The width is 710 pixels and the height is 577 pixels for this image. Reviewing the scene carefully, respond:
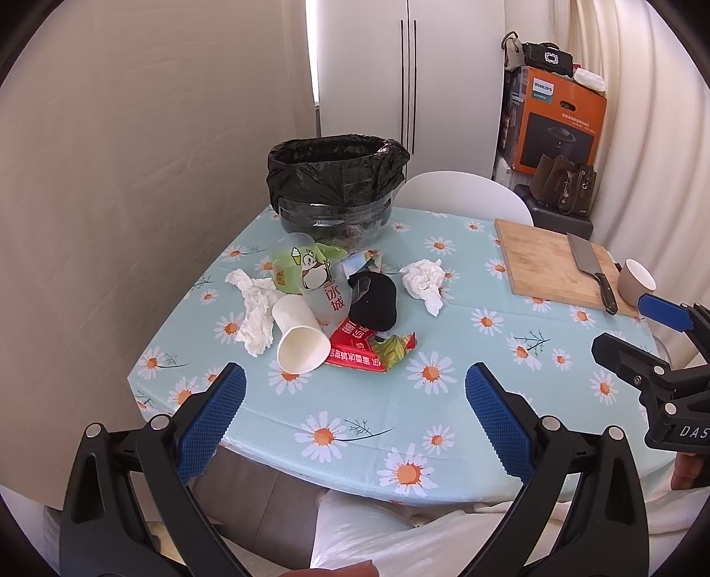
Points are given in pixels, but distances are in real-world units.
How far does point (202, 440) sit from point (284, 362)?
0.26m

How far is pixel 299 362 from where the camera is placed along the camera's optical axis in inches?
13.10

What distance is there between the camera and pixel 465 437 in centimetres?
26.5

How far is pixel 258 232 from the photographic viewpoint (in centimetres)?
59.6

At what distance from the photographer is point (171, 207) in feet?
1.89

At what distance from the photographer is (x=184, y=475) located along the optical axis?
55 mm

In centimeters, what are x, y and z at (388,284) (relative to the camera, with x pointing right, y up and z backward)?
(4.8, 0.6, -38.6)

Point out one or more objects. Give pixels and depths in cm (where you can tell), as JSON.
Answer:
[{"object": "red snack wrapper", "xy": [368, 349]}, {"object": "daisy tablecloth", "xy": [364, 413], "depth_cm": 29.8}, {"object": "black bag", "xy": [333, 178], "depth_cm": 39.7}, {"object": "clear printed plastic cup", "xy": [320, 284]}, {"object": "white paper cup", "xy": [300, 340], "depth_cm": 31.1}]

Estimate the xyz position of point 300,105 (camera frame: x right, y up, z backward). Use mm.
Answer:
(-262, 893, -1102)

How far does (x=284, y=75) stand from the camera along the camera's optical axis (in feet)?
2.91

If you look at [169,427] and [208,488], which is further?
[208,488]

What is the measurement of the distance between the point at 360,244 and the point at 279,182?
0.19 m

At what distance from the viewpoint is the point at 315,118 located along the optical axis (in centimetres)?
128.4

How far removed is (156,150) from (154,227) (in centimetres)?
19.7

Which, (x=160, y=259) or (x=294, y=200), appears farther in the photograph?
(x=160, y=259)

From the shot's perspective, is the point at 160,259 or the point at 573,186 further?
the point at 573,186

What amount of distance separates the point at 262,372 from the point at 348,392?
0.12 metres

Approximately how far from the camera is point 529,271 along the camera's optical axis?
0.45 meters
